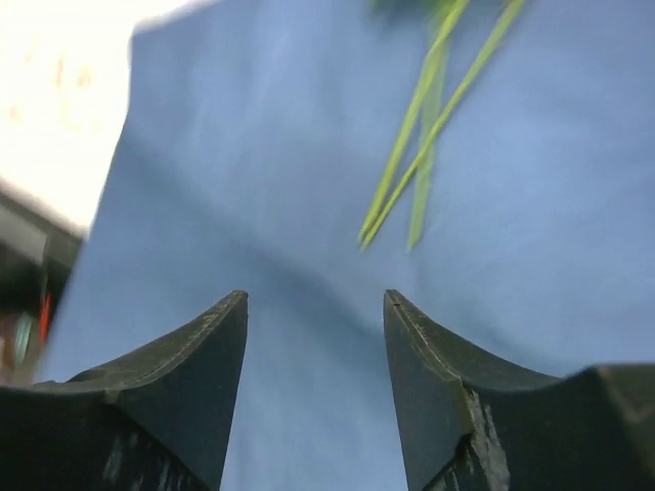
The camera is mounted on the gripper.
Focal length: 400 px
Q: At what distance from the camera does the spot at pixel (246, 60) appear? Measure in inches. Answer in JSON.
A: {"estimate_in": 15.3}
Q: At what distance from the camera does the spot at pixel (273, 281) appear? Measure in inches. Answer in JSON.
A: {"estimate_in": 14.2}
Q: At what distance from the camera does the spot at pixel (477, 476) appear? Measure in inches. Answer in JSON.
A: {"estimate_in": 2.4}
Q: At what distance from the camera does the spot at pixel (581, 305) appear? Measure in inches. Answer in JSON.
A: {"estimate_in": 11.5}
